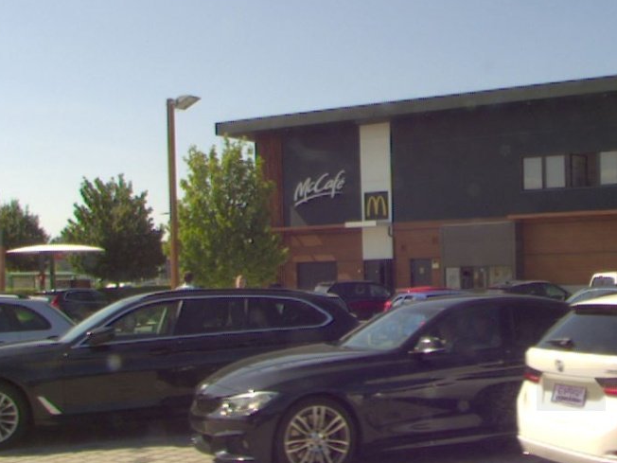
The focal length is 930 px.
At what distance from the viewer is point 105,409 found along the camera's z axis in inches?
373

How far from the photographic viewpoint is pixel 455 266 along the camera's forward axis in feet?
136

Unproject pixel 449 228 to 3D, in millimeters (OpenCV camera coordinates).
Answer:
(6467, -140, 41787)

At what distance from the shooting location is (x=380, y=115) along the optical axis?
43127 mm

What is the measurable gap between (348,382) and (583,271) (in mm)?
34264

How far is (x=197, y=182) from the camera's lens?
2385 cm

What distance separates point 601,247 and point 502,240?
431cm

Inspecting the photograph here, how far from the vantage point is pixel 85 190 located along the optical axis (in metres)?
46.6

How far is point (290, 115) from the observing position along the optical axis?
150ft

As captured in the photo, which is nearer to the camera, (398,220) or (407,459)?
(407,459)

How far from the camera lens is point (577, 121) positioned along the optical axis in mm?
39879

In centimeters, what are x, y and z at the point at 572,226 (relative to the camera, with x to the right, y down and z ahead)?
(1155, -21, 3988)

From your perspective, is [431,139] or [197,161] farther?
[431,139]

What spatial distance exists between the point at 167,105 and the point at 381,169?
23109 millimetres

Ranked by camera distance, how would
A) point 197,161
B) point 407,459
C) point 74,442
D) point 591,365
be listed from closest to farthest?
1. point 591,365
2. point 407,459
3. point 74,442
4. point 197,161

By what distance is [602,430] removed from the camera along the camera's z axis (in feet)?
18.6

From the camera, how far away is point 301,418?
719 centimetres

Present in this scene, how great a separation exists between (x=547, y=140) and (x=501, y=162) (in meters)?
2.32

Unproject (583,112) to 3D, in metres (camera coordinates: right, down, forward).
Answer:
(11.95, -4.97, 39.80)

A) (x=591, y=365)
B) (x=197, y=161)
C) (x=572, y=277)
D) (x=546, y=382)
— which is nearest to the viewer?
(x=591, y=365)

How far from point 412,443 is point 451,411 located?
42 cm

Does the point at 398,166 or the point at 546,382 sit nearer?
the point at 546,382

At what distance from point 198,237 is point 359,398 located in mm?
16117
